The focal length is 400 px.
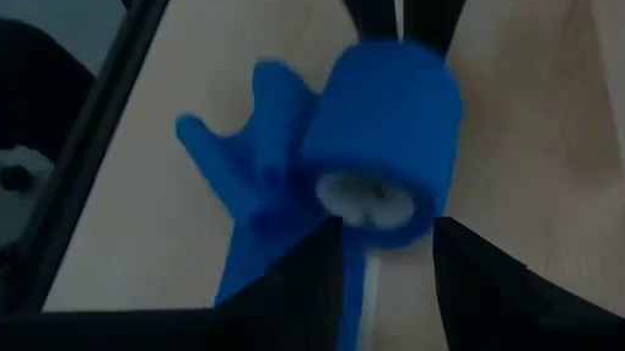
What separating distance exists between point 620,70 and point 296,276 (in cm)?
16.3

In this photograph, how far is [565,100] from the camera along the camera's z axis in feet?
0.489

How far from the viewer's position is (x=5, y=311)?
0.493 feet

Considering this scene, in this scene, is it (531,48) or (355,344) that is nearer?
(355,344)

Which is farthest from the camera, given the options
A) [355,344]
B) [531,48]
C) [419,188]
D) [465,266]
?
[531,48]

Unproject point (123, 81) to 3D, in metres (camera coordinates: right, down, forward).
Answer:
(-0.088, -0.044, 0.192)

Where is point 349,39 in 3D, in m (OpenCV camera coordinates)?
(0.017, -0.062, 0.179)

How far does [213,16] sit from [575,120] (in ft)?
0.560

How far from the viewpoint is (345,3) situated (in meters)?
0.124

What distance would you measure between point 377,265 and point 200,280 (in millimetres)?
63

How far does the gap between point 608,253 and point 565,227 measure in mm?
15

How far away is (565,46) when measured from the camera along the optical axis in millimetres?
159

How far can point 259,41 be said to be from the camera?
0.188 meters

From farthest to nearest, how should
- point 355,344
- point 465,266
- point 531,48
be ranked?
1. point 531,48
2. point 355,344
3. point 465,266

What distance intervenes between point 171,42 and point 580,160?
0.613ft

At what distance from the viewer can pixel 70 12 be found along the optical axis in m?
1.407

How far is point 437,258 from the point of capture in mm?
91

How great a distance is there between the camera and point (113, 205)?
6.46 inches

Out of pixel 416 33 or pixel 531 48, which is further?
pixel 531 48

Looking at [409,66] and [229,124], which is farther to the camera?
[229,124]

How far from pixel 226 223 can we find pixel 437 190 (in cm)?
8.3

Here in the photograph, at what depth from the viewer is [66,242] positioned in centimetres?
16.1

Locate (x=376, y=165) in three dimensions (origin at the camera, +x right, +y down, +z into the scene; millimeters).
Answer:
(16, -3, 100)
